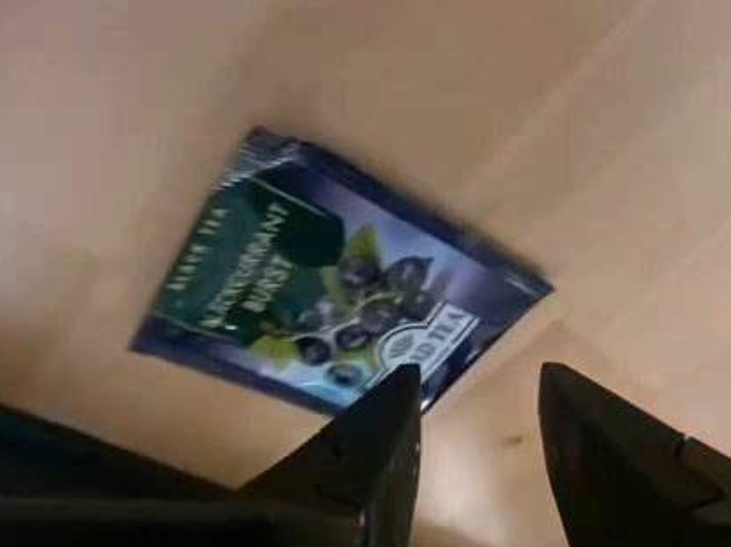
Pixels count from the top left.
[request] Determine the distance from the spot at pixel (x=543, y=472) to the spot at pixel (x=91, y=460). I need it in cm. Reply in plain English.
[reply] Around 13.6 centimeters.
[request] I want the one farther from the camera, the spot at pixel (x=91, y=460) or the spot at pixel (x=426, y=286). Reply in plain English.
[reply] The spot at pixel (x=91, y=460) is the farther one.
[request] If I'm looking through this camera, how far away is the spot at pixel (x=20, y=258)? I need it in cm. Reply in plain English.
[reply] I'd say 12.6 centimeters.
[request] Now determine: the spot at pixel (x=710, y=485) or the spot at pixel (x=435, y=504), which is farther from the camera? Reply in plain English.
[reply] The spot at pixel (x=435, y=504) sits farther back.
